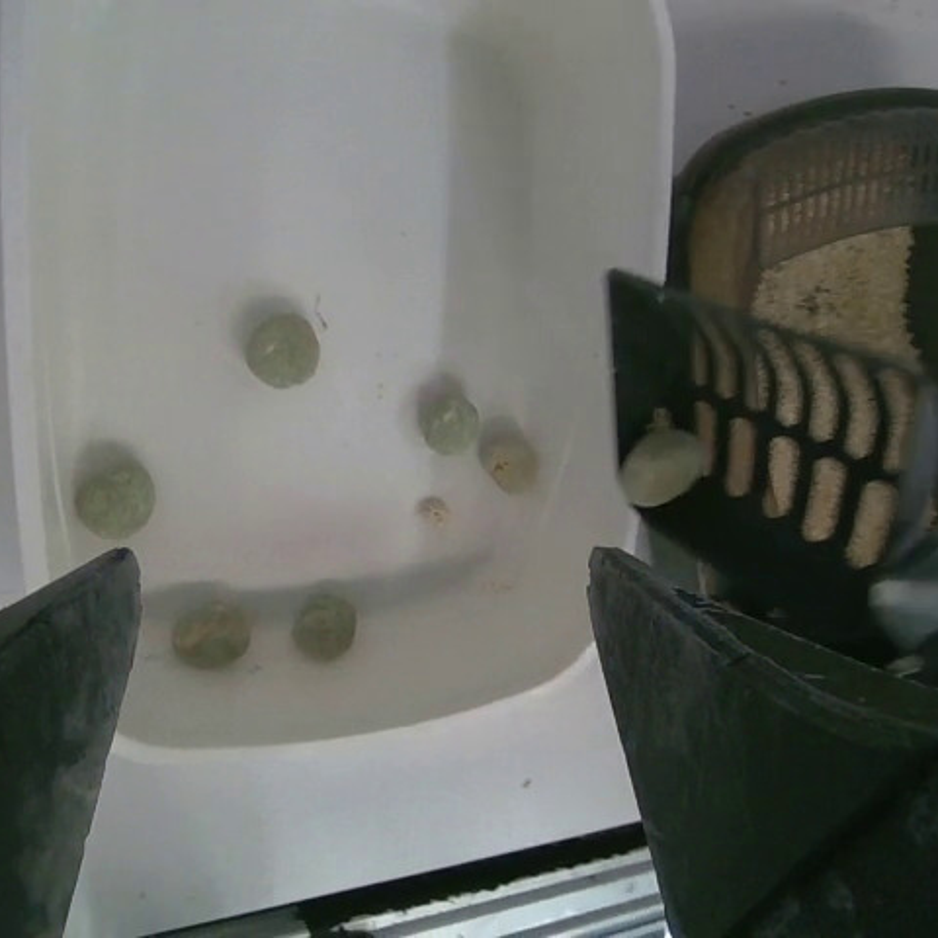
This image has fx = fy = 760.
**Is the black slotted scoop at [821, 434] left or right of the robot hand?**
right

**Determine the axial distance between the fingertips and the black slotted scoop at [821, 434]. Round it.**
7 centimeters

